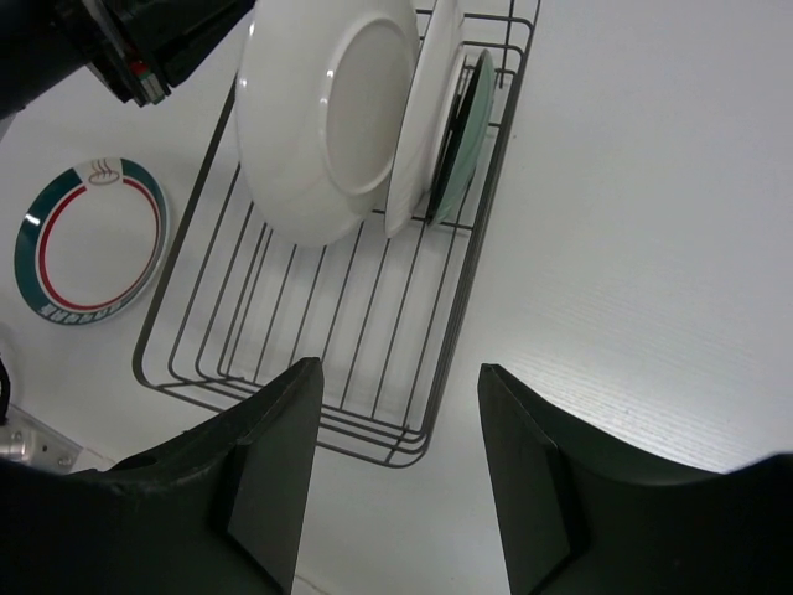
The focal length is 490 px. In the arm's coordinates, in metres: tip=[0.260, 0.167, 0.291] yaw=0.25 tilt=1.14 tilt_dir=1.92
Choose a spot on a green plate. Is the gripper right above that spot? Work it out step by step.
Green plate: at (468, 130)
Where the gripper would land: (471, 418)
Error right in the image: about 0.018 m
Error up in the image: about 0.195 m
Image right, in the arm's axes = (cos(yaw), sin(yaw)) = (cos(0.25), sin(0.25)) = (0.969, 0.247)
Image up, in the arm's axes = (-sin(yaw), cos(yaw)) = (-0.247, 0.969)
Move = error right * image right + error up * image up = 0.018 * (0.969, 0.247) + 0.195 * (-0.247, 0.969) = (-0.031, 0.193) m
Goal = tip + move = (0.260, 0.167) + (-0.031, 0.193) = (0.229, 0.360) m
Length of the move = sqrt((-0.031)^2 + 0.193^2) = 0.195 m
Lined up (within 0.02 m)? 0.195 >= 0.02, so no
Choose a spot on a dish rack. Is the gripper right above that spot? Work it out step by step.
Dish rack: at (245, 303)
Where the gripper would land: (471, 418)
Error right in the image: about -0.223 m
Error up in the image: about 0.119 m
Image right, in the arm's axes = (cos(yaw), sin(yaw)) = (cos(0.25), sin(0.25)) = (0.969, 0.247)
Image up, in the arm's axes = (-sin(yaw), cos(yaw)) = (-0.247, 0.969)
Move = error right * image right + error up * image up = -0.223 * (0.969, 0.247) + 0.119 * (-0.247, 0.969) = (-0.245, 0.060) m
Goal = tip + move = (0.260, 0.167) + (-0.245, 0.060) = (0.015, 0.227) m
Length of the move = sqrt((-0.245)^2 + 0.060^2) = 0.252 m
Lined up (within 0.02 m)? 0.252 >= 0.02, so no
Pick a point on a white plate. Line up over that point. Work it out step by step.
White plate: at (326, 68)
Where the gripper would land: (471, 418)
Error right in the image: about -0.054 m
Error up in the image: about 0.178 m
Image right, in the arm's axes = (cos(yaw), sin(yaw)) = (cos(0.25), sin(0.25)) = (0.969, 0.247)
Image up, in the arm's axes = (-sin(yaw), cos(yaw)) = (-0.247, 0.969)
Move = error right * image right + error up * image up = -0.054 * (0.969, 0.247) + 0.178 * (-0.247, 0.969) = (-0.096, 0.159) m
Goal = tip + move = (0.260, 0.167) + (-0.096, 0.159) = (0.164, 0.326) m
Length of the move = sqrt((-0.096)^2 + 0.159^2) = 0.186 m
Lined up to begin with (within 0.02 m)? 0.186 >= 0.02, so no
